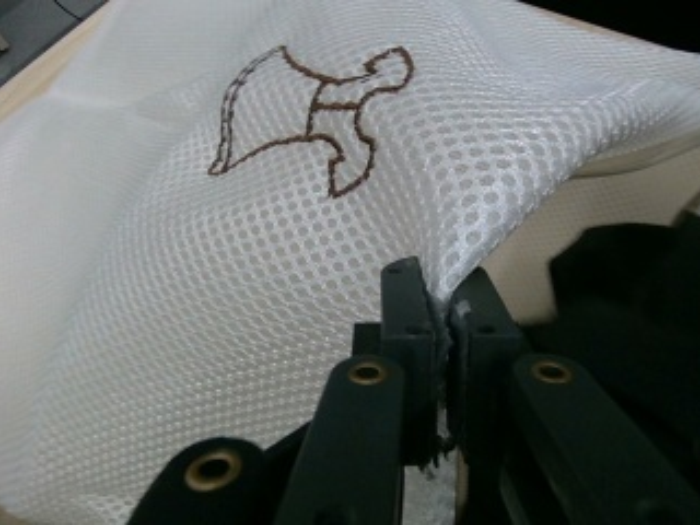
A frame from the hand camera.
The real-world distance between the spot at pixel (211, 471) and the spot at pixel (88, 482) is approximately 0.161 m.
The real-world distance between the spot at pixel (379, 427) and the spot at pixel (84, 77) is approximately 0.380 m.
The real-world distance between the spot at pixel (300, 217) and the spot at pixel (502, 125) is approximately 0.071 m.
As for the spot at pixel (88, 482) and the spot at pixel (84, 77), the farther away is the spot at pixel (84, 77).
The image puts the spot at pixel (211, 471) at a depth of 0.063 m.
